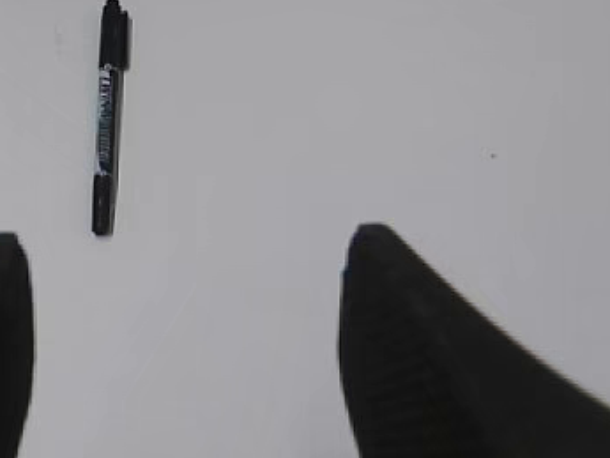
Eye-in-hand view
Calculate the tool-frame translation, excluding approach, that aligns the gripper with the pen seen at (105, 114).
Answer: Left 1.4 inches / down 3.8 inches.
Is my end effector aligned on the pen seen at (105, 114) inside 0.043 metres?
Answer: No.
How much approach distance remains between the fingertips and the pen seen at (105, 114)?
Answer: 10.7 inches.
